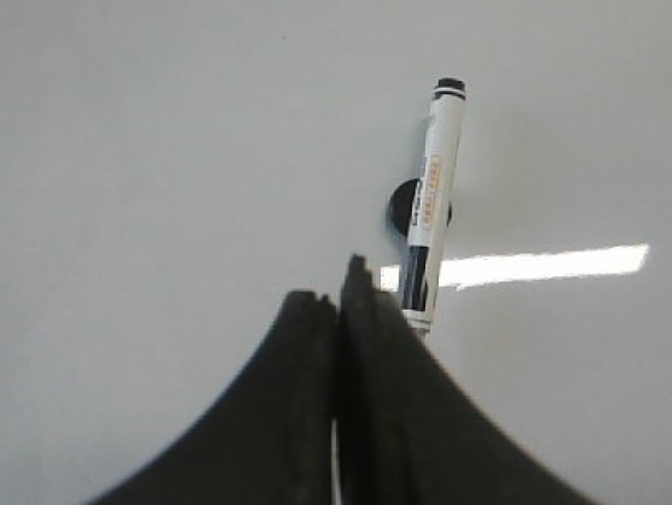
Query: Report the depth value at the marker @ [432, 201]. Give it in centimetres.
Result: 36.3 cm.
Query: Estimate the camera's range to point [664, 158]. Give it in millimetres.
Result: 388 mm.
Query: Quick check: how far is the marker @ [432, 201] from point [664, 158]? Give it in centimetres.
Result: 11.9 cm.
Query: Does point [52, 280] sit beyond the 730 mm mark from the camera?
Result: No.
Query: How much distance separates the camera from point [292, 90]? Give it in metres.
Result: 0.391 m.
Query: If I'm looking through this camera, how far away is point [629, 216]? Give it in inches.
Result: 15.2 in.
